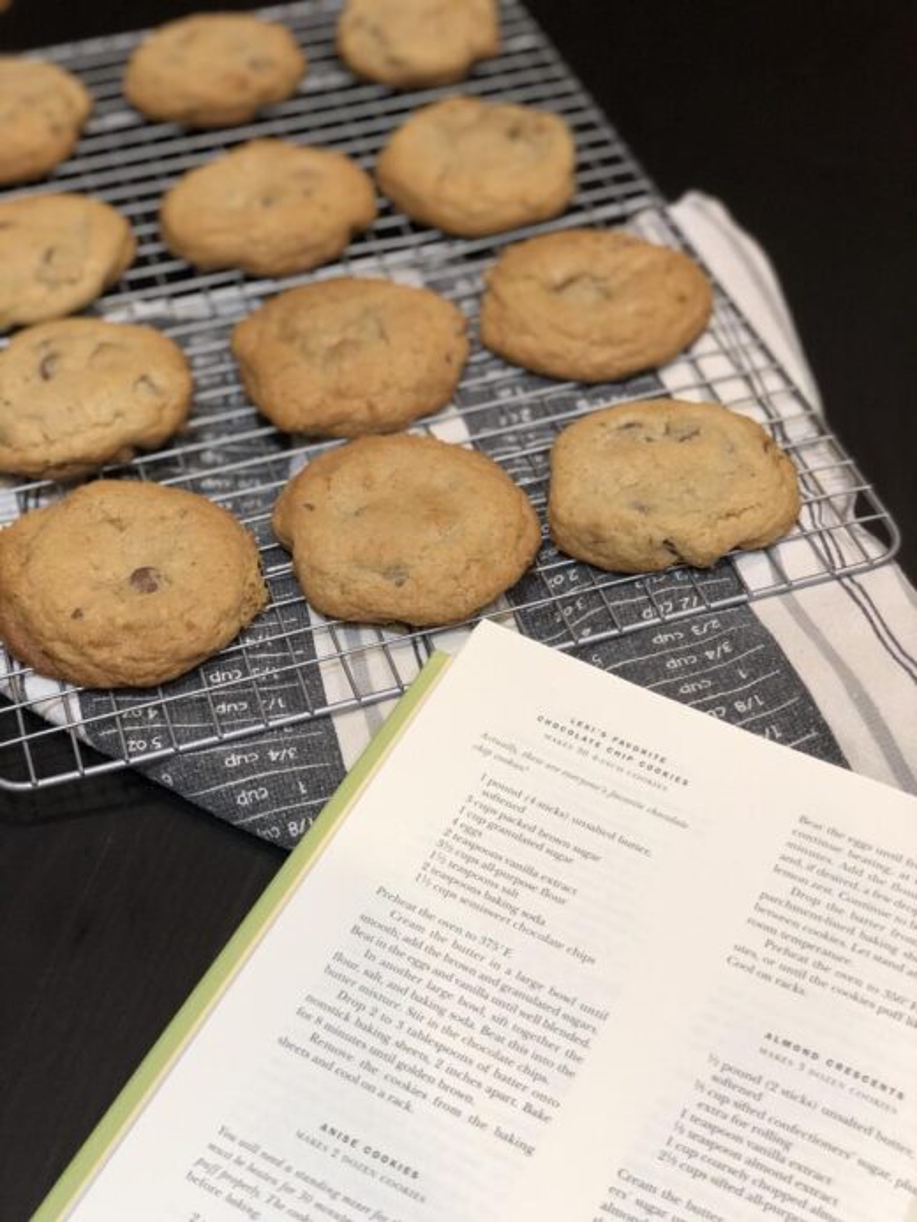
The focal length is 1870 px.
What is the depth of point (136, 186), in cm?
70.7
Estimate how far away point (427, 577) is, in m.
0.538
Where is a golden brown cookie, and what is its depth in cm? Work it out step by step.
Position in the image: (404, 529)
Edge pixels: (274, 526), (538, 536)
Size in the image = √((538 − 274)² + (536 − 526)²) = 264 px
True size ≈ 7.8 cm
Distance from the camera = focal length × true size ÷ size in the image = 1870 × 7.8 ÷ 264 = 55.2 cm
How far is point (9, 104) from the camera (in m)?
0.696
